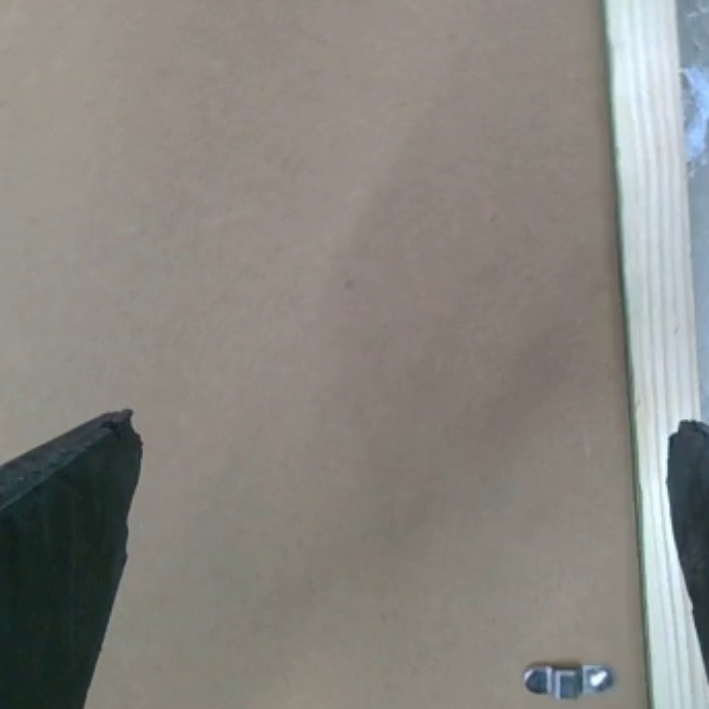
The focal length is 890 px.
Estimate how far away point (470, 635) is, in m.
0.25
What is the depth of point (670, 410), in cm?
23.9
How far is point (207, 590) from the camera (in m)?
0.25
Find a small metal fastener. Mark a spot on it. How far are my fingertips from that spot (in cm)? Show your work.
Where the fingertips would meet: pixel (404, 439), depth ≈ 14.8 cm
Small metal fastener: pixel (569, 683), depth ≈ 24.6 cm
Forward = object depth - fingertip depth = 24.6 - 14.8 = 9.8 cm
Right of the fingertips ≈ 4.1 cm
Down from the fingertips ≈ 8.4 cm
Distance = sqrt(forward^2 + right^2 + down^2) = sqrt(9.8^2 + 4.1^2 + 8.4^2) = 13.5 cm
